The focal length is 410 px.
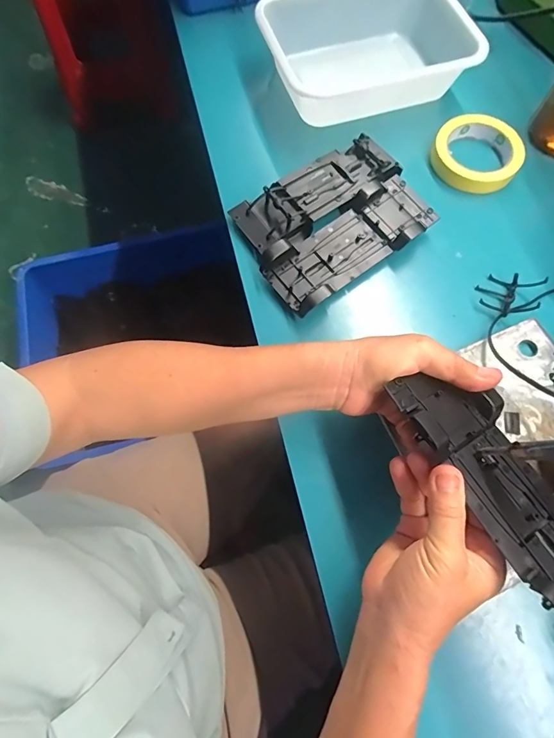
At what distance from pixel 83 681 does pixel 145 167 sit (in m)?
1.256

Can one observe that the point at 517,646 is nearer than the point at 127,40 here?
Yes

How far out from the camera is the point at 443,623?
26.2 centimetres

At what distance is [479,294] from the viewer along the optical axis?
1.425 ft

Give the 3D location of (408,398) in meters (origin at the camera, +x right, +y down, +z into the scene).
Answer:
(0.096, 0.021, 0.298)

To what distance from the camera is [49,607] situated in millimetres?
226

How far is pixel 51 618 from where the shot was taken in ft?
0.737

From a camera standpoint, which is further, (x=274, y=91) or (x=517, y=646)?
(x=274, y=91)

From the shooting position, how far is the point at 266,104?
554mm

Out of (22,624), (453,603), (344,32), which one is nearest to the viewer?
(22,624)

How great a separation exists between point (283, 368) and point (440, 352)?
0.117 meters

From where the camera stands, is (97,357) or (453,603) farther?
(97,357)

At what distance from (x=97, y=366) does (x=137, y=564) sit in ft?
0.628

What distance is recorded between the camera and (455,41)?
0.574m

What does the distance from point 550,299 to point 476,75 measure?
43.4 centimetres

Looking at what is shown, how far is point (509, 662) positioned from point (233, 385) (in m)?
0.309

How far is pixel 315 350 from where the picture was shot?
1.051ft

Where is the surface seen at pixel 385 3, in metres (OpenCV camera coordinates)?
(0.140, -0.471, 0.526)

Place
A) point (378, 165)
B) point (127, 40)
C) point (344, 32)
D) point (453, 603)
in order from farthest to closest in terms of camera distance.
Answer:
1. point (127, 40)
2. point (344, 32)
3. point (378, 165)
4. point (453, 603)

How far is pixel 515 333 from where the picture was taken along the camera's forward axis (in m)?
0.413

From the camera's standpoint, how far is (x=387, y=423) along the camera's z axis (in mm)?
372

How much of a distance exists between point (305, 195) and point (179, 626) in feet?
1.405

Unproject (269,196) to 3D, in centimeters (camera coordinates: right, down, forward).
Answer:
(-0.8, -18.5, 43.8)
